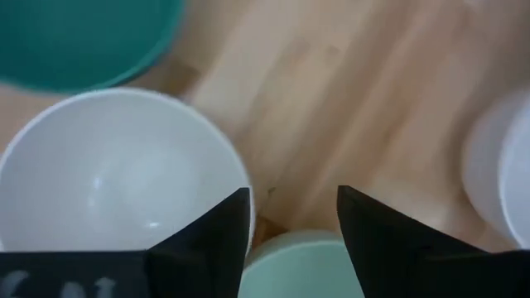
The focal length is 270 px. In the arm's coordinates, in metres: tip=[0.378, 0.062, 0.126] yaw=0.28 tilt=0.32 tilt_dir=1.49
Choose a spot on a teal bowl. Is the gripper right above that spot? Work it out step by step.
Teal bowl: pixel (81, 45)
Going straight down, the gripper lands at: (262, 165)
Error right in the picture ~ -0.135 m
Error up in the picture ~ 0.093 m
Picture right, in the arm's axes = (cos(yaw), sin(yaw)) = (cos(0.28), sin(0.28)) = (0.961, 0.276)
Picture up, in the arm's axes = (-sin(yaw), cos(yaw)) = (-0.276, 0.961)
Move = error right * picture right + error up * picture up = -0.135 * (0.961, 0.276) + 0.093 * (-0.276, 0.961) = (-0.155, 0.052) m
New position = tip + move = (0.378, 0.062) + (-0.155, 0.052) = (0.223, 0.114) m
Distance to move = sqrt((-0.155)**2 + 0.052**2) = 0.163 m
Lined up (within 0.02 m)? 0.163 >= 0.02, so no
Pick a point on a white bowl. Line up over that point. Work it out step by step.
White bowl: pixel (120, 165)
Going straight down, the gripper lands at: (262, 165)
Error right in the picture ~ -0.112 m
Error up in the picture ~ 0.004 m
Picture right, in the arm's axes = (cos(yaw), sin(yaw)) = (cos(0.28), sin(0.28)) = (0.961, 0.276)
Picture up, in the arm's axes = (-sin(yaw), cos(yaw)) = (-0.276, 0.961)
Move = error right * picture right + error up * picture up = -0.112 * (0.961, 0.276) + 0.004 * (-0.276, 0.961) = (-0.109, -0.027) m
New position = tip + move = (0.378, 0.062) + (-0.109, -0.027) = (0.269, 0.035) m
Distance to move = sqrt((-0.109)**2 + (-0.027)**2) = 0.112 m
Already lined up (within 0.02 m)? 0.112 >= 0.02, so no
